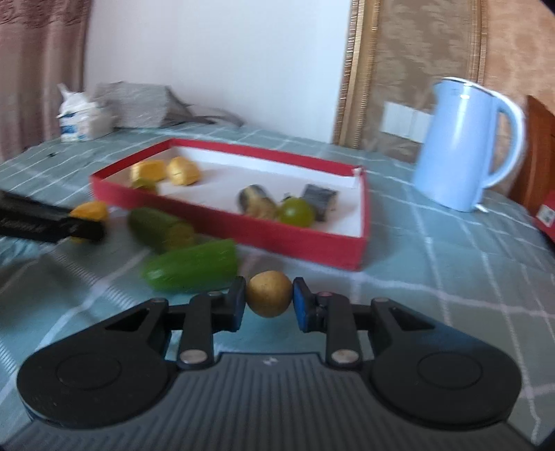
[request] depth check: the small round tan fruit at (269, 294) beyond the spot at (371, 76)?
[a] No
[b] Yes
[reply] [a]
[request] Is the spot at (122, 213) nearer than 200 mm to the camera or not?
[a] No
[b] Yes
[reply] [a]
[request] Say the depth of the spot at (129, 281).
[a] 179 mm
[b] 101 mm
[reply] [a]
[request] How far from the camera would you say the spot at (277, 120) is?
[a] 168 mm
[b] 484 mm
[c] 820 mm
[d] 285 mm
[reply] [c]
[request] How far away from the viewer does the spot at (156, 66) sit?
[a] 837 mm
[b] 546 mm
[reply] [a]
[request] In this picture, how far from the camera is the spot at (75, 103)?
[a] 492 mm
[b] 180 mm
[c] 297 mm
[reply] [a]
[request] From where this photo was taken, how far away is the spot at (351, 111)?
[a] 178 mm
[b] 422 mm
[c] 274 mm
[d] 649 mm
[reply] [d]
